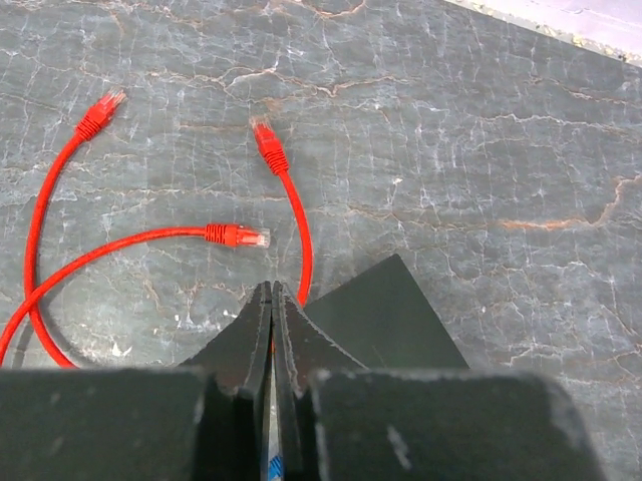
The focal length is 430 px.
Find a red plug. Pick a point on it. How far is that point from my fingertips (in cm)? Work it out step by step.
Where the fingertips would meet: pixel (273, 292), depth ≈ 14.9 cm
Red plug: pixel (93, 122), depth ≈ 29.5 cm
Ahead = object depth − fingertip depth = 29.5 − 14.9 = 14.6 cm
Right of the fingertips ≈ -12.4 cm
Down from the fingertips ≈ -9.9 cm
Straight-line distance = √(ahead² + right² + down²) = √(14.6² + (-12.4)² + (-9.9)²) = 21.6 cm
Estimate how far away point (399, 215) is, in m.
0.305
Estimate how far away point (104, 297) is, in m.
0.279
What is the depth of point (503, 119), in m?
0.327
